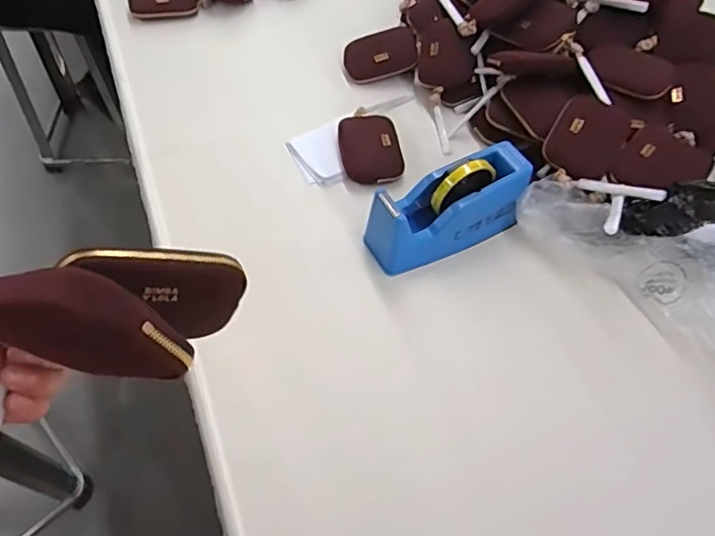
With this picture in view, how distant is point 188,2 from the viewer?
0.976m

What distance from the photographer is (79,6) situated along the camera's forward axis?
141.4 cm

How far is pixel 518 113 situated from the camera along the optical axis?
771mm

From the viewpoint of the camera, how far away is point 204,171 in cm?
77.3

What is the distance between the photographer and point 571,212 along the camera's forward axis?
655mm

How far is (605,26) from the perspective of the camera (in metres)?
0.791

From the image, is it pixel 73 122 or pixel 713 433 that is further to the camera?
pixel 73 122

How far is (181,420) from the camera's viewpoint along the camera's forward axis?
4.512ft

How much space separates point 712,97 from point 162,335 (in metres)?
0.864

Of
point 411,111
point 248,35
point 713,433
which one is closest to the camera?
point 713,433

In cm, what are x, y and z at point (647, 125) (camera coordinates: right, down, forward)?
(38.7, -19.0, 71.1)

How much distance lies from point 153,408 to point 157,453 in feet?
0.384

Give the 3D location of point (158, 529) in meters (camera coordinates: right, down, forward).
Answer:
(-0.459, 0.603, 1.231)

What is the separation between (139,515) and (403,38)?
1.184 m

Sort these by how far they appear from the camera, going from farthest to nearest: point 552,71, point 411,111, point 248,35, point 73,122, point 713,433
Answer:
point 73,122 > point 248,35 > point 411,111 > point 552,71 > point 713,433

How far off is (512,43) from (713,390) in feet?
1.719

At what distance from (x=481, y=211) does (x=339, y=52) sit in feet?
1.407

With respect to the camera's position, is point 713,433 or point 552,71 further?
point 552,71

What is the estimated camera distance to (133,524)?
1.239m

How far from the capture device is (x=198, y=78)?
0.876 metres

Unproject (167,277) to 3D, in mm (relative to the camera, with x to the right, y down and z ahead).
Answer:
(-120, 6, 337)

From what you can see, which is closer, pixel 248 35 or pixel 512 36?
pixel 512 36

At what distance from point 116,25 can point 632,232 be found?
2.988 feet
